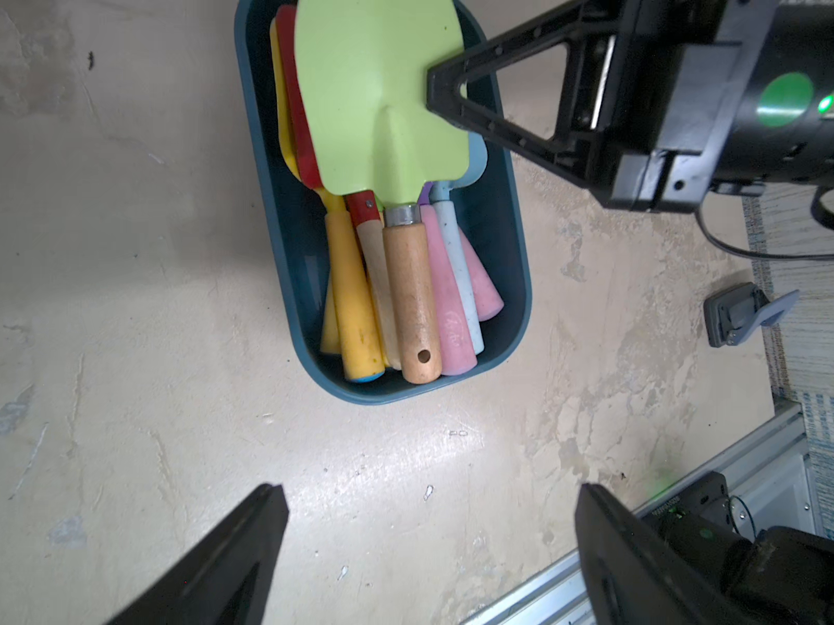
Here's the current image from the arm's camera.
Input: How much left-right adjustment before the fingers are lined up with the dark teal tub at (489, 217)? In millimetres, please. Format: JSON Use signs: + is right.
Output: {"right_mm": 44}
Input: Would the gripper have to move left or right to meet the wooden-handled lime-green metal shovel at (371, 46)? Format: JSON
Output: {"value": "left"}
Input: Forward gap along the gripper's axis between gripper tips and the dark teal tub? In millimetres, please. Format: JSON
Output: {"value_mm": 208}
Input: What's the forward offset of the wooden-handled lime-green metal shovel at (371, 46) from the fingertips along the tool axis? In millimetres, please. Format: JSON
Output: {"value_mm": 114}
Input: Say whether I should move up or down, in my camera's view, to point at the dark teal tub. Format: JSON
Output: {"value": "up"}
